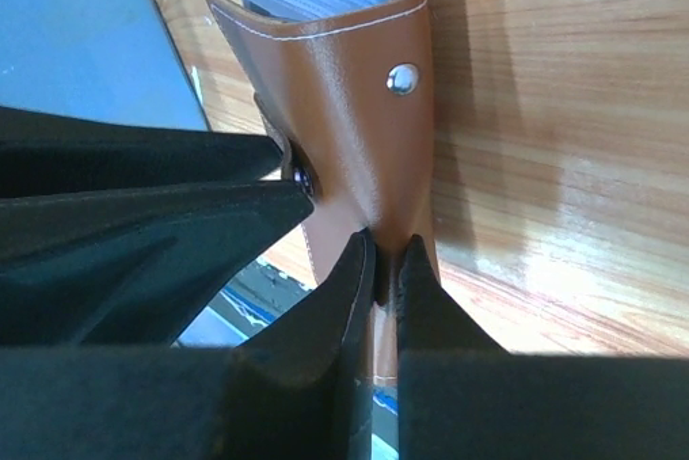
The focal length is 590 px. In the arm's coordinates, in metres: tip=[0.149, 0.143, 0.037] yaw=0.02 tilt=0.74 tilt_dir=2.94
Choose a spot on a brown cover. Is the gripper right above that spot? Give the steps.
Brown cover: at (354, 130)
Where the gripper would land: (460, 189)
Gap right in the image ≈ -0.005 m
Gap up in the image ≈ 0.036 m
Image right, in the arm's axes = (cos(yaw), sin(yaw)) = (cos(0.02), sin(0.02)) = (1.000, 0.020)
Image up, in the arm's axes = (-sin(yaw), cos(yaw)) = (-0.020, 1.000)
Move = gap right × image right + gap up × image up = -0.005 × (1.000, 0.020) + 0.036 × (-0.020, 1.000) = (-0.006, 0.036) m
Goal = tip + move = (0.149, 0.143) + (-0.006, 0.036) = (0.143, 0.179) m
Distance to move = √((-0.006)² + 0.036²) = 0.036 m
Lined up (within 0.02 m)? 0.036 ≥ 0.02, so no
